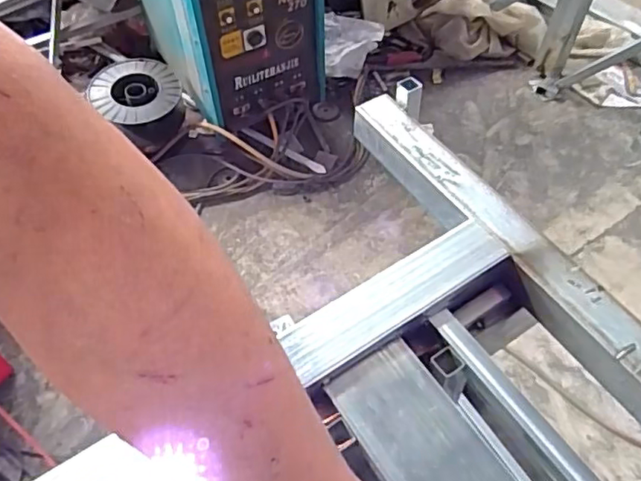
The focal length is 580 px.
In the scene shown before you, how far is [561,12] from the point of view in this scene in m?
1.817

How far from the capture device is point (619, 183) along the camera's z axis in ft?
5.466

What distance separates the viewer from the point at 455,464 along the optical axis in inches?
17.25

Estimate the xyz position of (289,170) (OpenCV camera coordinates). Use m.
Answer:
(-0.090, -0.208, 1.671)

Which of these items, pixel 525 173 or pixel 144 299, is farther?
pixel 525 173

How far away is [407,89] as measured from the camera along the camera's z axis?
2.085 ft

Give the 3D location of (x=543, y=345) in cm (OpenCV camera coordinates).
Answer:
(51.6, 23.8, 138.1)

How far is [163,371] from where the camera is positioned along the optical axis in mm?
210

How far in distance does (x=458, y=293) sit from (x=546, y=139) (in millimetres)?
1425

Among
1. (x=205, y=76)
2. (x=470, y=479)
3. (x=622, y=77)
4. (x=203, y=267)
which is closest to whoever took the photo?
(x=203, y=267)

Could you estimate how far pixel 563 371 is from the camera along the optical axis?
136.0 centimetres

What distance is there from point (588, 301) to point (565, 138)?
141.4 cm

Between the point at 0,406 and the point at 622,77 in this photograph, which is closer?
the point at 0,406

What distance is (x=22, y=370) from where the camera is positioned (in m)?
1.348

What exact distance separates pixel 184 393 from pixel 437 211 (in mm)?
425

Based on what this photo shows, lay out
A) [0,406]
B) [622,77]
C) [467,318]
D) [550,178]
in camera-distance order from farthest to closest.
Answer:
[622,77], [550,178], [0,406], [467,318]

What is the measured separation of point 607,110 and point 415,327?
1.676 m

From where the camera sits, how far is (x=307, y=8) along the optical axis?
1.529 metres

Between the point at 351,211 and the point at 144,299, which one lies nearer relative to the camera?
the point at 144,299

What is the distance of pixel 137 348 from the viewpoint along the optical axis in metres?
0.204

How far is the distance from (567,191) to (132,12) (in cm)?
152.4

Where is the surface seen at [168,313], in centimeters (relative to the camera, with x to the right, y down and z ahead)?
(-5.4, 2.5, 20.8)

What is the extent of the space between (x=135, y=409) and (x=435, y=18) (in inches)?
79.92
